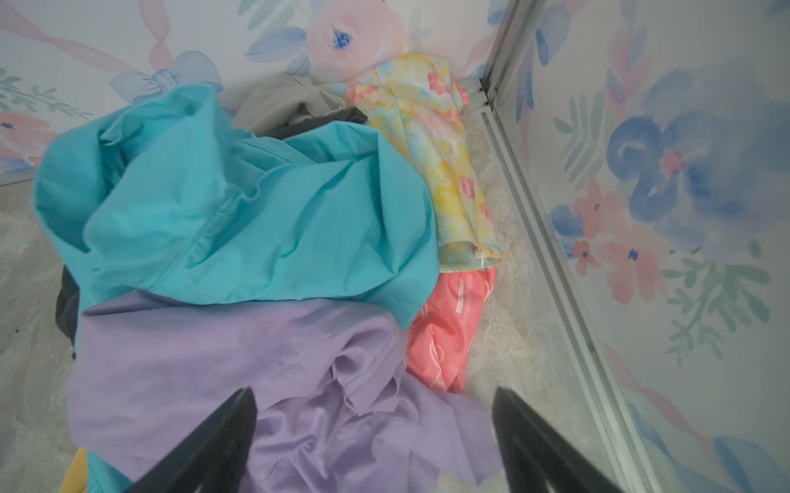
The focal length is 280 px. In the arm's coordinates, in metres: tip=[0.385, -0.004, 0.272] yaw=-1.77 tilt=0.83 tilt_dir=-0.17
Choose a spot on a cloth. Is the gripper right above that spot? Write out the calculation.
Cloth: pixel (410, 98)
Spot straight below the gripper: (377, 378)
Gap right in the picture ≈ 0.042 m
Gap up in the picture ≈ 0.300 m
Picture right, in the arm's axes = (cos(yaw), sin(yaw)) = (cos(-1.77), sin(-1.77)) = (-0.198, -0.980)
Picture up, in the arm's axes = (-sin(yaw), cos(yaw)) = (0.980, -0.198)
Move = gap right × picture right + gap up × picture up = 0.042 × (-0.198, -0.980) + 0.300 × (0.980, -0.198) = (0.286, -0.101) m
New position = tip + move = (0.385, -0.004) + (0.286, -0.101) = (0.671, -0.105) m
Length of the move = √(0.286² + (-0.101)²) = 0.303 m
Lined up (within 0.02 m)? 0.303 ≥ 0.02, so no
